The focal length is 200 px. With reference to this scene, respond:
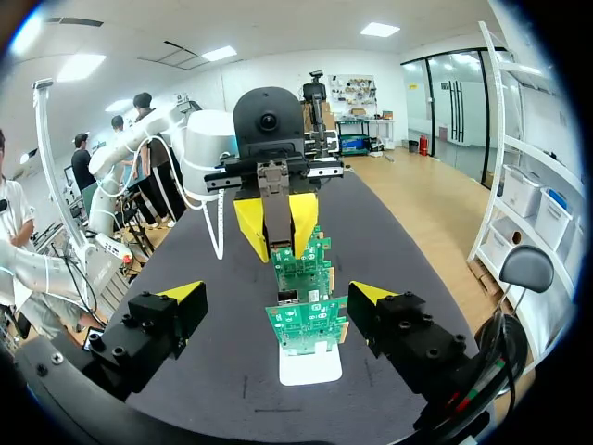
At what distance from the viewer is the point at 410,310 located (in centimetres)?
5.8

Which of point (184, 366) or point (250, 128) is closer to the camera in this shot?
point (250, 128)

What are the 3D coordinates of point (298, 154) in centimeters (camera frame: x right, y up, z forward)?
(1.3, 5.8, 17.8)

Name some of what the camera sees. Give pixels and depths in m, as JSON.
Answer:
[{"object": "module", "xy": [275, 199], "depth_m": 0.095}]

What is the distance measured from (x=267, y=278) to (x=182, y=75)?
4634 mm

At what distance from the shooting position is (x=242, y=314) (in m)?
0.289

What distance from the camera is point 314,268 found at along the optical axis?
0.218m

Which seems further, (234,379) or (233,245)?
(233,245)

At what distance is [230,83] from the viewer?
323.4cm

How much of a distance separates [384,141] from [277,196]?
4562mm

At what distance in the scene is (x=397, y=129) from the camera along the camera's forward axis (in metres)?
3.687

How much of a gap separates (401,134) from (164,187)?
4.817m

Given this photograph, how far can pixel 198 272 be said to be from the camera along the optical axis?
0.395 meters

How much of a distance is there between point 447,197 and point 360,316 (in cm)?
261.1

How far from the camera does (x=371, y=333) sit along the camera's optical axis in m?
0.072

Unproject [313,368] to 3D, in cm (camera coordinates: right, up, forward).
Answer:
(3.7, -19.4, 19.2)

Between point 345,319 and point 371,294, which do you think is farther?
point 345,319

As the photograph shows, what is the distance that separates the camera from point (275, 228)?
0.105m
